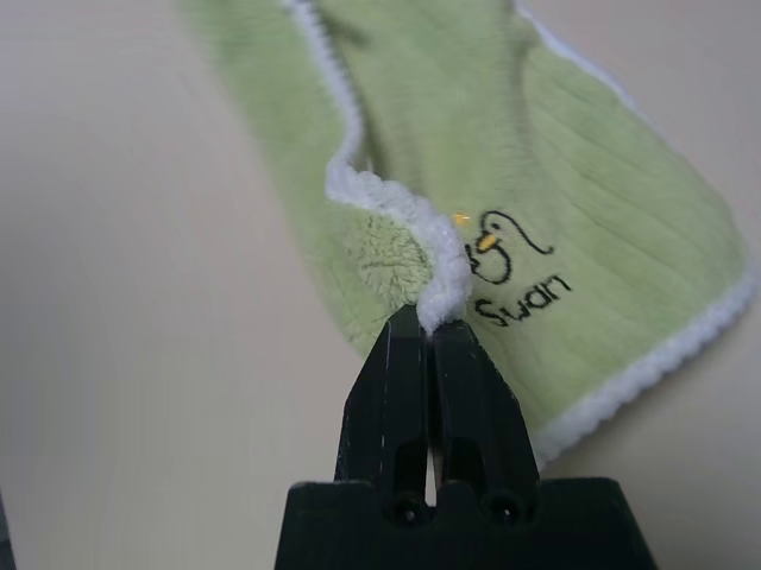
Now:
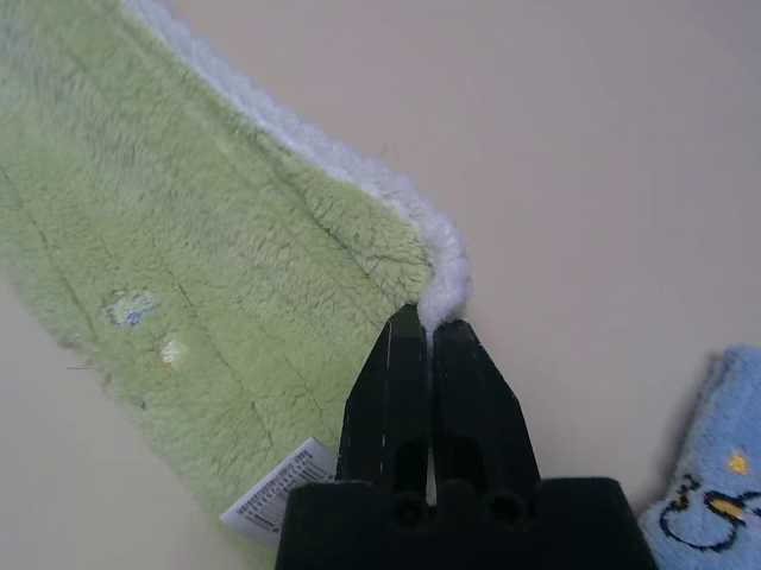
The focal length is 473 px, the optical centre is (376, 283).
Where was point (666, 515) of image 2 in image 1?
out of view
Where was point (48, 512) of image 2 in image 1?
hidden
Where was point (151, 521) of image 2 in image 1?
hidden
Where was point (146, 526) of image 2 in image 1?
hidden
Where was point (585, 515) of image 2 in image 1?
on the gripper
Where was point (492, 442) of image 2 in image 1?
on the gripper
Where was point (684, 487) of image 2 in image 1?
out of view
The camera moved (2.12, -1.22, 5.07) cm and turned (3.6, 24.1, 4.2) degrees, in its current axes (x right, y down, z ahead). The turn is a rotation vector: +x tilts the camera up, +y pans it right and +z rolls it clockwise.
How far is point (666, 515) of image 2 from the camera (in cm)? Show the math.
Same point in image 1: out of view, so can't triangulate
Estimated depth ≈ 14.1 cm
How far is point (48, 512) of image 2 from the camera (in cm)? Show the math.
Same point in image 1: hidden, so can't triangulate
Estimated depth ≈ 12.6 cm
